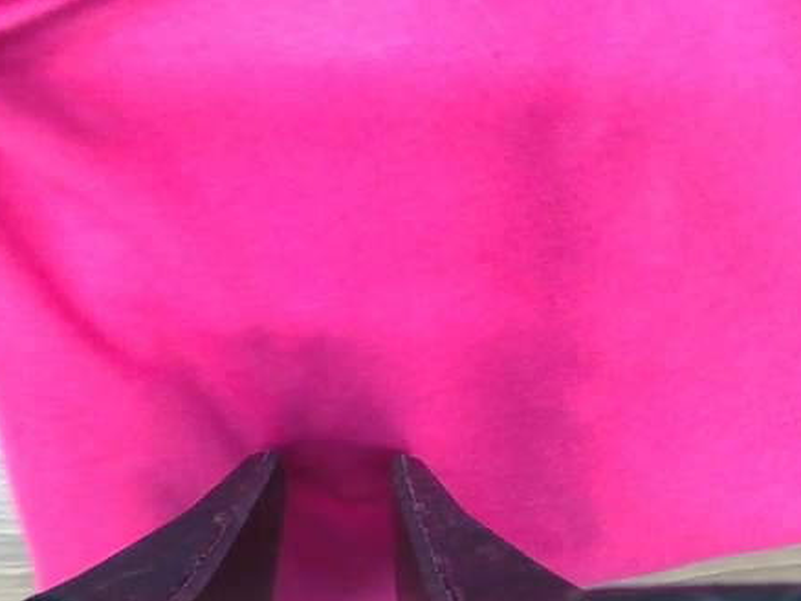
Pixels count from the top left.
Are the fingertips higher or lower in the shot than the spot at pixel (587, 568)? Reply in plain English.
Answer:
The fingertips are higher in the shot.
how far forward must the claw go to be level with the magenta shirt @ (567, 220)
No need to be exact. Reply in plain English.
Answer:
About 4 centimetres.
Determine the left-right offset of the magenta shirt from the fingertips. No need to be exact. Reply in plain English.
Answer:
Roughly 5 centimetres to the right.
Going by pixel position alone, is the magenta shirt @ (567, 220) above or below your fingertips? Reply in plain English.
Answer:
In the 2D image, the magenta shirt @ (567, 220) is above the fingertips.
